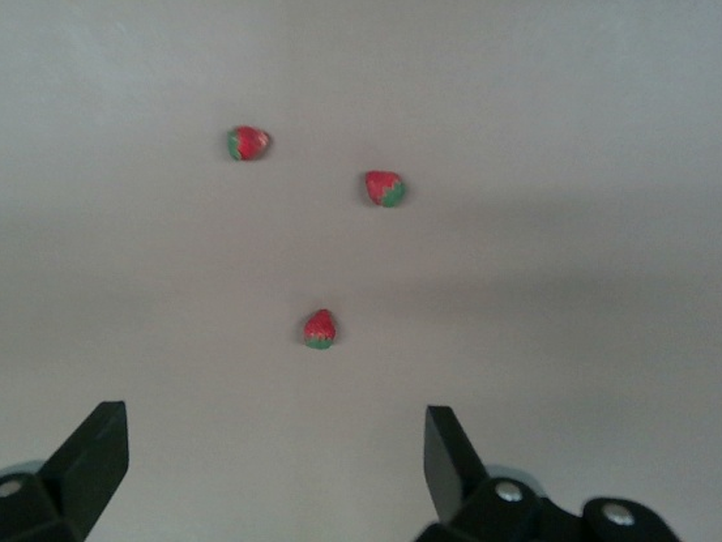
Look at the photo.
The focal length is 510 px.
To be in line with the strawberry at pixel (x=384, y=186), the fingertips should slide 7.7 cm to the right.
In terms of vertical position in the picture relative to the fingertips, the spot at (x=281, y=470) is further down.
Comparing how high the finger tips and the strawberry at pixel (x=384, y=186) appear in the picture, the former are lower.
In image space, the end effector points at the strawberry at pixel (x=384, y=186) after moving up.
